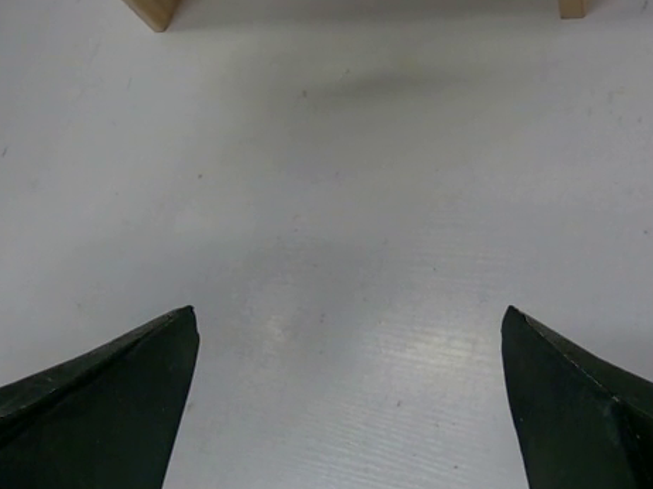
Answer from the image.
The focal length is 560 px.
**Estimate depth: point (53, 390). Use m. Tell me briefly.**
Somewhere near 0.092 m.

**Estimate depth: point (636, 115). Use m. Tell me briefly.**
Somewhere near 0.306 m.

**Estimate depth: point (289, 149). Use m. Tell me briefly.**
Somewhere near 0.418 m.

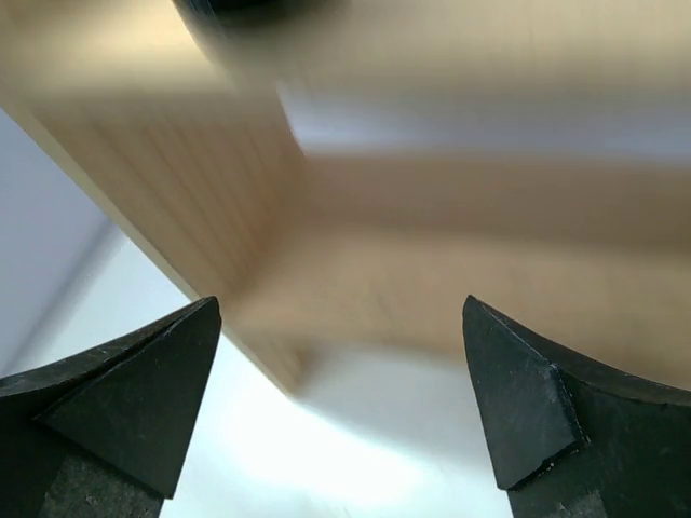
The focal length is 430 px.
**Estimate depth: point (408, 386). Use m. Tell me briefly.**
Somewhere near 0.481 m.

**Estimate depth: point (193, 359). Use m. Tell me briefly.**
Somewhere near 0.127 m.

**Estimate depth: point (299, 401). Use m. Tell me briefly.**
Somewhere near 0.492 m.

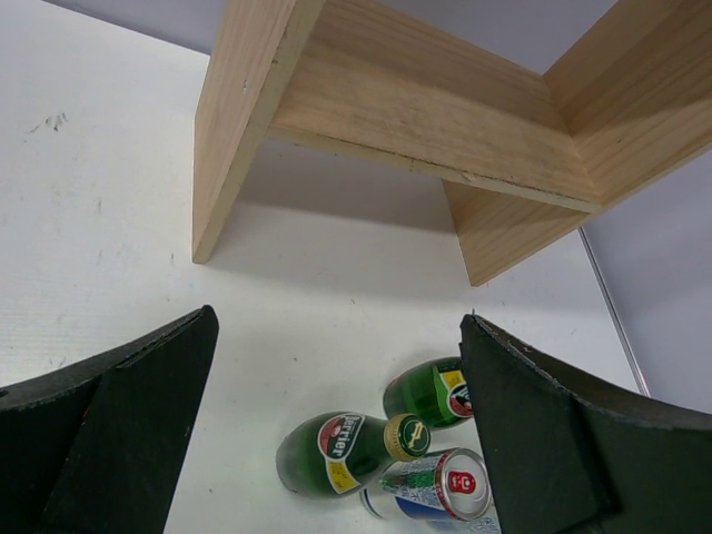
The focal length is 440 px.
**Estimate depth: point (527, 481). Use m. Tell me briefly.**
Somewhere near 0.092 m.

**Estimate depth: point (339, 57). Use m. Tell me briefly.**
Somewhere near 0.354 m.

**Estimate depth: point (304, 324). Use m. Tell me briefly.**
Somewhere near 0.476 m.

